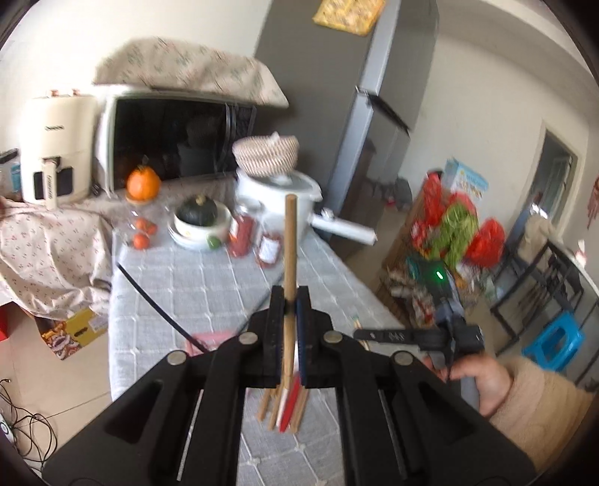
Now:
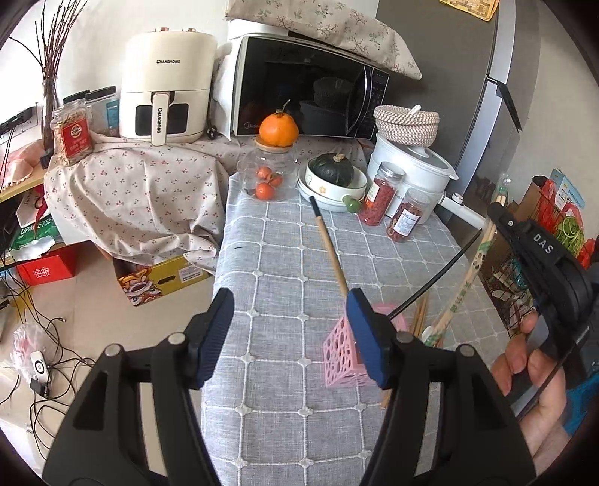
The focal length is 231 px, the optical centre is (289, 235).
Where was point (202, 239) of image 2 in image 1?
[102, 290]
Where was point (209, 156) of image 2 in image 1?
[94, 214]
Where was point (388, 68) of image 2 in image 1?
[252, 101]
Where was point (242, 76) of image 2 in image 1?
[112, 136]
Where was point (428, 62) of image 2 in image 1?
[302, 84]
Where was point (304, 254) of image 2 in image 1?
[174, 294]
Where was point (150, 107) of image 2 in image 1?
[42, 174]
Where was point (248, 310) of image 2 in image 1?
[131, 349]
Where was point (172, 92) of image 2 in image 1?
[59, 158]
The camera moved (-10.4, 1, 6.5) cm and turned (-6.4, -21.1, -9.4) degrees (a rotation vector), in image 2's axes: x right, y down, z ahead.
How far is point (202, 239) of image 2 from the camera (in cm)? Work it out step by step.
Match in image 1: (102, 290)
Lens distortion: too large to triangulate
Depth ≈ 58.8 cm
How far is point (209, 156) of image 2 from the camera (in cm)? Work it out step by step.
Match in image 1: (94, 214)
Lens distortion: too large to triangulate
Depth ≈ 49.1 cm
